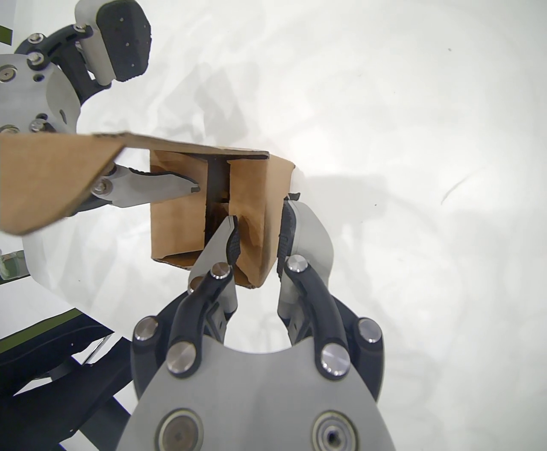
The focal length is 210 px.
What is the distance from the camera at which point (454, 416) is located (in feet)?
0.554

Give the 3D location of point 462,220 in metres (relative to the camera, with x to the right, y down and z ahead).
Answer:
(0.152, 0.002, 0.144)

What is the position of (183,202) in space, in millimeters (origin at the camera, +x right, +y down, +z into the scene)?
(-55, -10, 143)

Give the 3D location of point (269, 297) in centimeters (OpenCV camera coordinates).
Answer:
(0.7, 8.4, 21.4)

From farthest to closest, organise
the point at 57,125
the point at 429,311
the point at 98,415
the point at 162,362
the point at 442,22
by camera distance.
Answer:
the point at 98,415 > the point at 429,311 > the point at 442,22 > the point at 57,125 > the point at 162,362

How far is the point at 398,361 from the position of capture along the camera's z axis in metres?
0.179

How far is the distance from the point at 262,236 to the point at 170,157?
7.9 cm

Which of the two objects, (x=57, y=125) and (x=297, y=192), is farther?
(x=297, y=192)

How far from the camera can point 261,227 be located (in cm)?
12.9

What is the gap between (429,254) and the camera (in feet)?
0.512

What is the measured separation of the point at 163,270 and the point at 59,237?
23.3cm

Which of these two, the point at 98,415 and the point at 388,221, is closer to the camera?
the point at 388,221

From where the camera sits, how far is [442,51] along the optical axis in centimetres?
12.8

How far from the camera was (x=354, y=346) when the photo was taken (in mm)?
65

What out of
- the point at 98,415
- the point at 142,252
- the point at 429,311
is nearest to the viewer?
the point at 429,311

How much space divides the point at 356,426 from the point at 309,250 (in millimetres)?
62

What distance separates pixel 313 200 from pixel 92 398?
2.811 feet

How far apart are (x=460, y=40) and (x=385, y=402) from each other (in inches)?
12.63

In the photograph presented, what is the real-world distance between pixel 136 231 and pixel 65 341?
66.0 centimetres

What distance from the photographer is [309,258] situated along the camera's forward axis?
0.094 meters

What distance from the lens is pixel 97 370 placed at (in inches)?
23.69

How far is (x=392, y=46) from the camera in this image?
0.138 m
